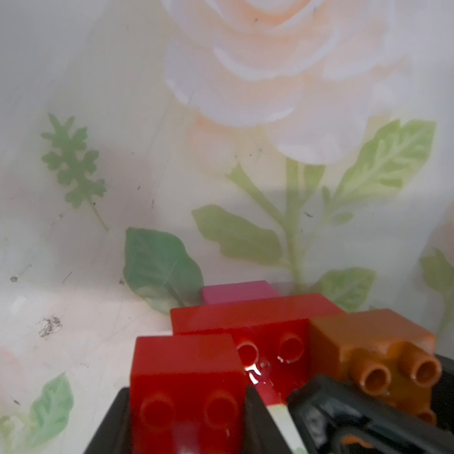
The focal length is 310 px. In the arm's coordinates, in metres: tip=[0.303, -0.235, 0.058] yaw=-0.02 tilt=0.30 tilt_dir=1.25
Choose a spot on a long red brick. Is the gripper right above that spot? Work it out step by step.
Long red brick: at (255, 321)
Spot straight below the gripper: (190, 405)
Gap right in the picture ≈ 0.026 m
Gap up in the picture ≈ 0.018 m
Picture right, in the arm's axes = (cos(yaw), sin(yaw)) = (cos(-0.02), sin(-0.02)) = (1.000, -0.020)
Picture up, in the arm's axes = (-sin(yaw), cos(yaw)) = (0.020, 1.000)
Move = gap right · picture right + gap up · picture up = 0.026 · (1.000, -0.020) + 0.018 · (0.020, 1.000) = (0.026, 0.017) m
Goal = tip + move = (0.303, -0.235) + (0.026, 0.017) = (0.329, -0.218) m
Length of the move = √(0.026² + 0.017²) = 0.031 m
Lined up (within 0.02 m)? 0.031 ≥ 0.02, so no
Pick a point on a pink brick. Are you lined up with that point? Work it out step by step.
Pink brick: at (238, 291)
Spot straight below the gripper: (190, 405)
Gap right in the picture ≈ 0.027 m
Gap up in the picture ≈ 0.018 m
Picture right, in the arm's axes = (cos(yaw), sin(yaw)) = (cos(-0.02), sin(-0.02)) = (1.000, -0.020)
Picture up, in the arm's axes = (-sin(yaw), cos(yaw)) = (0.020, 1.000)
Move = gap right · picture right + gap up · picture up = 0.027 · (1.000, -0.020) + 0.018 · (0.020, 1.000) = (0.027, 0.017) m
Goal = tip + move = (0.303, -0.235) + (0.027, 0.017) = (0.330, -0.218) m
Length of the move = √(0.027² + 0.017²) = 0.032 m
Lined up (within 0.02 m)? 0.032 ≥ 0.02, so no
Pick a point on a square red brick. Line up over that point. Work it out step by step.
Square red brick: at (185, 393)
Spot straight below the gripper: (190, 405)
Gap right in the picture ≈ -0.002 m
Gap up in the picture ≈ 0.015 m
Picture right, in the arm's axes = (cos(yaw), sin(yaw)) = (cos(-0.02), sin(-0.02)) = (1.000, -0.020)
Picture up, in the arm's axes = (-sin(yaw), cos(yaw)) = (0.020, 1.000)
Move = gap right · picture right + gap up · picture up = -0.002 · (1.000, -0.020) + 0.015 · (0.020, 1.000) = (-0.002, 0.015) m
Goal = tip + move = (0.303, -0.235) + (-0.002, 0.015) = (0.301, -0.220) m
Length of the move = √((-0.002)² + 0.015²) = 0.015 m
Lined up before moving (within 0.02 m)? 0.015 < 0.02, so yes
